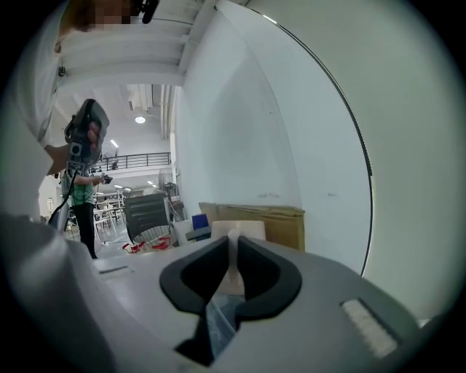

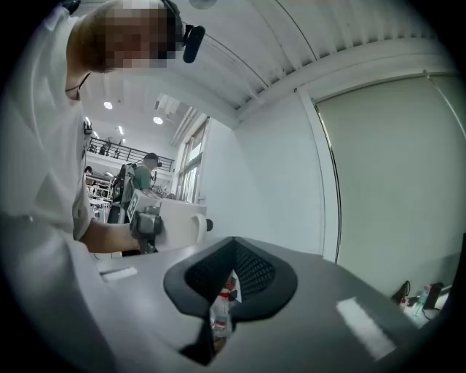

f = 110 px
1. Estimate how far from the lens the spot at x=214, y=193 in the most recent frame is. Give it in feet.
5.9 feet
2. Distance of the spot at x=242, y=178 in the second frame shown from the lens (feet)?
4.6 feet
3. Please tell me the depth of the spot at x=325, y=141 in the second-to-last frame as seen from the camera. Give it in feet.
0.4 feet
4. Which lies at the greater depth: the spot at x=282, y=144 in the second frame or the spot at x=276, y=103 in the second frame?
the spot at x=276, y=103 in the second frame
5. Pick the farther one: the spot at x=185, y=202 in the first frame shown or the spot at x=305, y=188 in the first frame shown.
the spot at x=185, y=202 in the first frame shown
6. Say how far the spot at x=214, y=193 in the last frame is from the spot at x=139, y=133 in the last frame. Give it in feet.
20.7 feet
